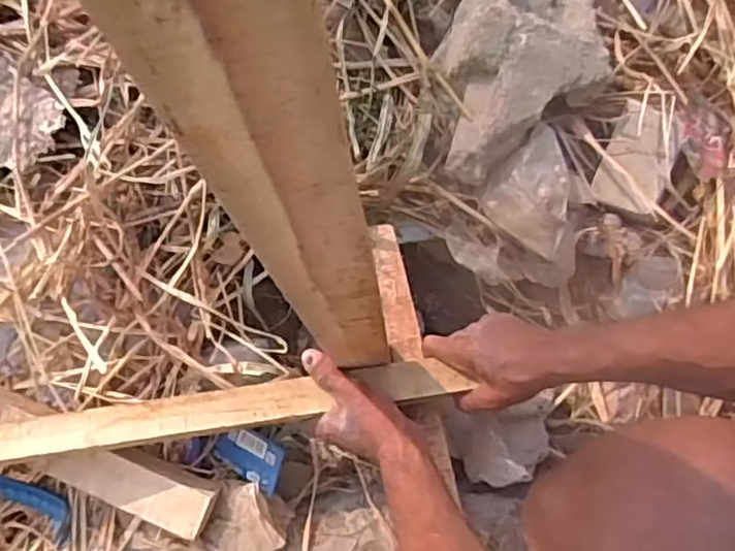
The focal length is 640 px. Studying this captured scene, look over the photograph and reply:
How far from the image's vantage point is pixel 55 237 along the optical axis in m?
0.645

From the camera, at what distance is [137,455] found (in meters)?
0.684

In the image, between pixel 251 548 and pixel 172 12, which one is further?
pixel 251 548

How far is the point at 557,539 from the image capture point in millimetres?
291

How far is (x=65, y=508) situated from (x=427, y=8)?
0.713 meters

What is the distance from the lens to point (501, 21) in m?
0.701

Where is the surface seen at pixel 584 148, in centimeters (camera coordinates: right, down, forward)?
(26.1, -15.3, 77.4)

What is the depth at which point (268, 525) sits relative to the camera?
0.666 metres

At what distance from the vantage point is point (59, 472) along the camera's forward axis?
67.5 centimetres

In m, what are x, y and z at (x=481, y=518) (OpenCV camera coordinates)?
(0.126, 0.269, 0.713)

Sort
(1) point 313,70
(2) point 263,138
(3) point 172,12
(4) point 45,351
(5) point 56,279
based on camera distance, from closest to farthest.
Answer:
(3) point 172,12 → (1) point 313,70 → (2) point 263,138 → (5) point 56,279 → (4) point 45,351

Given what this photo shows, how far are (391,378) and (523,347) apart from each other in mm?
133

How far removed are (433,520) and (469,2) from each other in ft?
1.939

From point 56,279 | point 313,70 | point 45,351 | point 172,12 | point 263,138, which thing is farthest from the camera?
point 45,351

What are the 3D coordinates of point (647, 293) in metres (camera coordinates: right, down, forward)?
(0.326, 0.021, 0.749)

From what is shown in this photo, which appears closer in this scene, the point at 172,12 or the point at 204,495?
the point at 172,12

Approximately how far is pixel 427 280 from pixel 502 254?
6.03 inches

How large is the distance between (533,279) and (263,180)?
1.902 ft

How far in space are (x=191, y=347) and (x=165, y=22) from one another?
23.05 inches

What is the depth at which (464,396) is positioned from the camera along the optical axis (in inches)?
25.54

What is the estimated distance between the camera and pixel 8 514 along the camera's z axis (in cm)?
70.7

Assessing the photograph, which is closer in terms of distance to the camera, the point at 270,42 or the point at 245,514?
the point at 270,42

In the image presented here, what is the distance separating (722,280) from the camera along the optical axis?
735 mm
